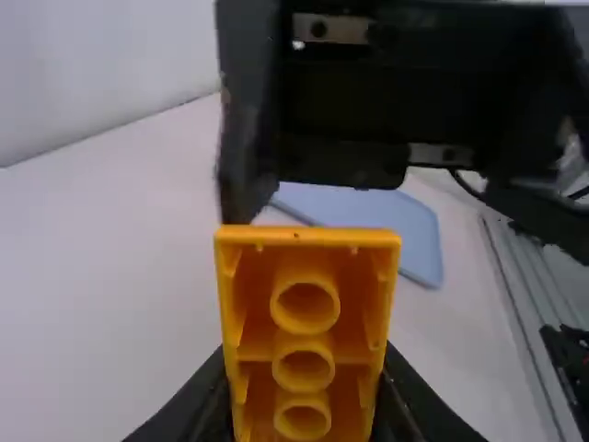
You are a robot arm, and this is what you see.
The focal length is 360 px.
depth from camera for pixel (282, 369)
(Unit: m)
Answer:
0.071 metres.
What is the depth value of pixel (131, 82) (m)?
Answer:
The depth is 0.541 metres.
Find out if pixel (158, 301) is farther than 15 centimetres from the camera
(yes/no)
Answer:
Yes.
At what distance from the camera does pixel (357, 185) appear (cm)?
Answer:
It's roughly 14.9 centimetres from the lens.
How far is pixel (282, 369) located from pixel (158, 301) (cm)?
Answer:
Estimated: 29.8 centimetres.
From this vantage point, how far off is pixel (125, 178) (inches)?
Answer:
That's 17.8 inches.
